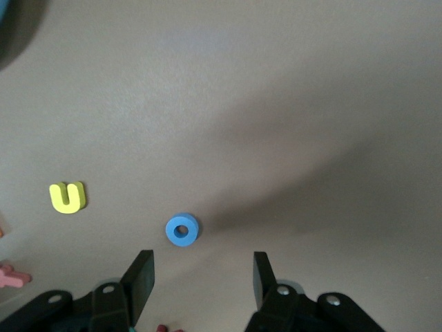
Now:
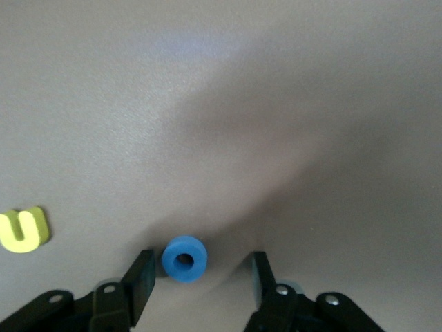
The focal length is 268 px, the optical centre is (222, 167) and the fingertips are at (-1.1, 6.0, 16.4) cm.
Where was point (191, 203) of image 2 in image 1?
[190, 189]
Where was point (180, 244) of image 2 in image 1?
[179, 218]
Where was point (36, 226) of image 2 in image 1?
[78, 196]
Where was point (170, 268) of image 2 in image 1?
[171, 235]
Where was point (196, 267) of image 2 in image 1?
[189, 235]
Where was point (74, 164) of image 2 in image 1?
[109, 154]
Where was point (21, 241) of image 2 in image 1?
[67, 205]
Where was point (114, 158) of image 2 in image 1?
[139, 152]
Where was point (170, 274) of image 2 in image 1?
[171, 239]
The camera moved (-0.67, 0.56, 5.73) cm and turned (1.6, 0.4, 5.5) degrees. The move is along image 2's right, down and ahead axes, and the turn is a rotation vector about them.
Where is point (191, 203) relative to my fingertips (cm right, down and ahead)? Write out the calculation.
Same point in image 1: (190, 189)
Lens distortion: small
With the camera's turn undone = (190, 189) rotated by (-1.6, -0.4, -5.5) degrees = (191, 200)
Disparity in y = 200 - 203 = -3 px, too small to triangulate
Depth: about 14.9 cm
Right of the camera = (x - centre x) * depth / focal length = (191 - 222) * 14.9 / 268 = -1.7 cm
Down from the camera = (y - centre y) * depth / focal length = (203 - 167) * 14.9 / 268 = 2.0 cm
Offset = (right, down, depth) - fingertips = (-1.7, 2.0, 14.9) - (-1.1, 6.0, 16.4) = (-0.6, -4.0, -1.5) cm
Between the fingers? no
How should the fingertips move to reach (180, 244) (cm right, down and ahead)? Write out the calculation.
Same point in image 1: (179, 218)
Lens distortion: small
With the camera's turn undone = (179, 218) rotated by (-1.6, -0.4, -5.5) degrees = (182, 230)
Disparity in y = 230 - 244 = -14 px
Pixels from centre = 230 - 167 = 63 px
Depth = (focal length * move down - pixels from centre * move ahead) / disparity = (268 * 0.56 - 63 * 5.73) / (-14) = (150.08 - 360.99) / (-14) = -210.91 / (-14) = 15.1 cm
Right of the camera = (x - centre x) * depth / focal length = (180 - 222) * 15.1 / 268 = -2.4 cm
Down from the camera = (y - centre y) * depth / focal length = (244 - 167) * 15.1 / 268 = 4.3 cm
Offset = (right, down, depth) - fingertips = (-2.4, 4.3, 15.1) - (-1.1, 6.0, 16.4) = (-1.3, -1.7, -1.3) cm
Between the fingers? maybe
